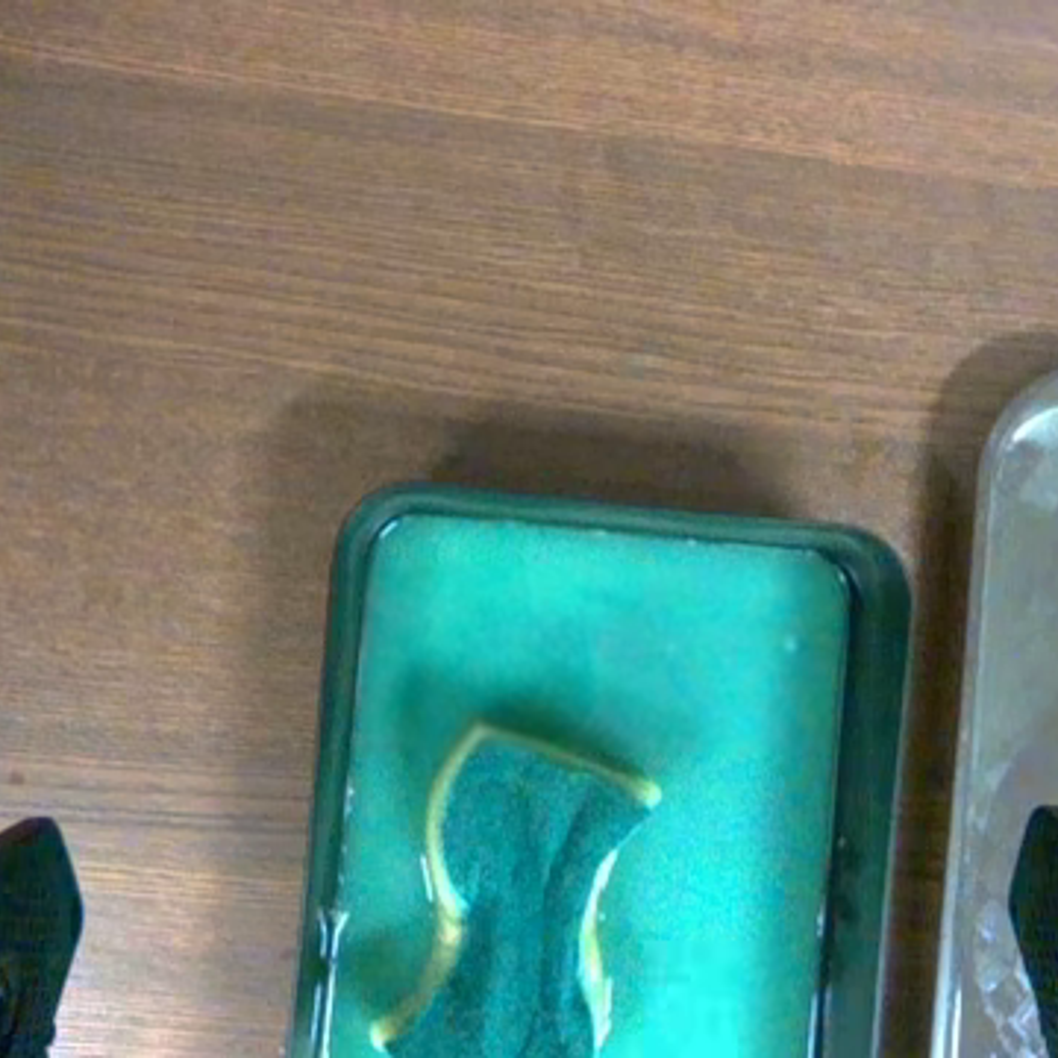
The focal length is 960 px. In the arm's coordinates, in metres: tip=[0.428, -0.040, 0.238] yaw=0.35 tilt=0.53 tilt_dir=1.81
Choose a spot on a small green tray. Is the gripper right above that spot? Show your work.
Small green tray: pixel (847, 1003)
Going straight down, the gripper lands at: (503, 677)
Gap right in the picture: about 0.118 m
Gap up in the picture: about -0.109 m
Picture right, in the arm's axes = (cos(yaw), sin(yaw)) = (cos(0.35), sin(0.35)) = (0.939, 0.343)
Picture up, in the arm's axes = (-sin(yaw), cos(yaw)) = (-0.343, 0.939)
Move = gap right * picture right + gap up * picture up = 0.118 * (0.939, 0.343) + (-0.109) * (-0.343, 0.939) = (0.148, -0.062) m
Goal = tip + move = (0.428, -0.040) + (0.148, -0.062) = (0.576, -0.102) m
Distance to move = sqrt(0.148^2 + (-0.062)^2) = 0.160 m
Lined up (within 0.02 m)? 0.160 >= 0.02, so no
